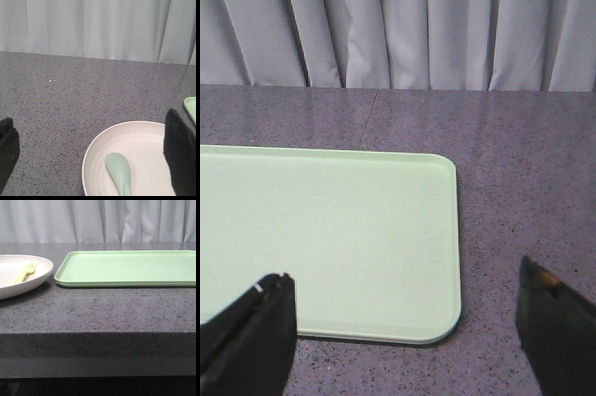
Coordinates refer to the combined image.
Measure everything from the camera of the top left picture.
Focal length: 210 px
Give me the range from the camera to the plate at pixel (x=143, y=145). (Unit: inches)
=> 14.8 inches.
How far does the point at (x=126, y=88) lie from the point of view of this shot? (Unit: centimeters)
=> 55.2 centimeters.
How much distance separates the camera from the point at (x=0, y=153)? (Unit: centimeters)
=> 8.0 centimeters.
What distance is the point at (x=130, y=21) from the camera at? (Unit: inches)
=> 25.4 inches.
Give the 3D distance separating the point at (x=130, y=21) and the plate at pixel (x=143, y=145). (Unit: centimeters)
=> 42.3 centimeters.
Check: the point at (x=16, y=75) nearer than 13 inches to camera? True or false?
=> False.
